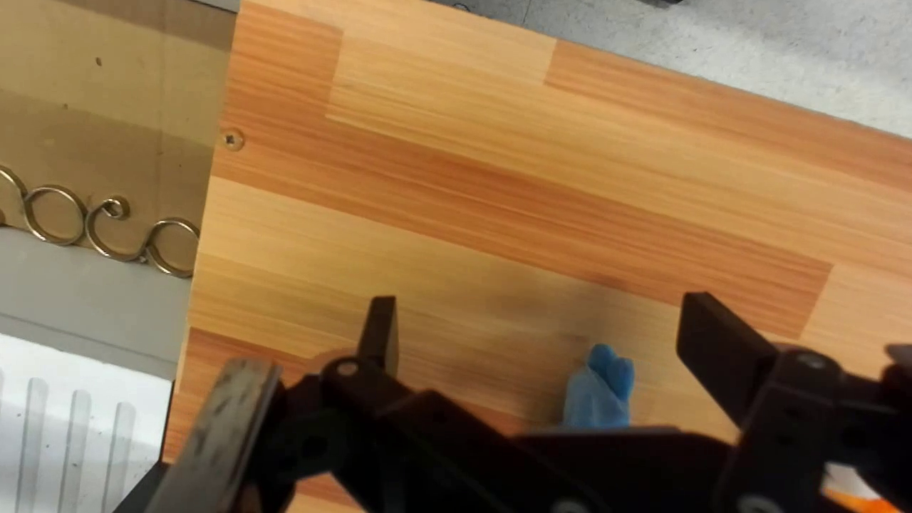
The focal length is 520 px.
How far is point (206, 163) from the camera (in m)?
0.29
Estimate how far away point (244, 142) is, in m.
0.19
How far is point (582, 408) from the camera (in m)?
0.19
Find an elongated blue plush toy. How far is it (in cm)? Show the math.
Position in the image: (600, 385)
Opposite edges: (568, 383), (632, 390)
Size in the image = √((632 − 568)² + (390 − 383)²) = 64 px
Actual size ≈ 2.3 cm
Distance from the camera = focal length × actual size ÷ size in the image = 520 × 2.3 ÷ 64 = 18.7 cm
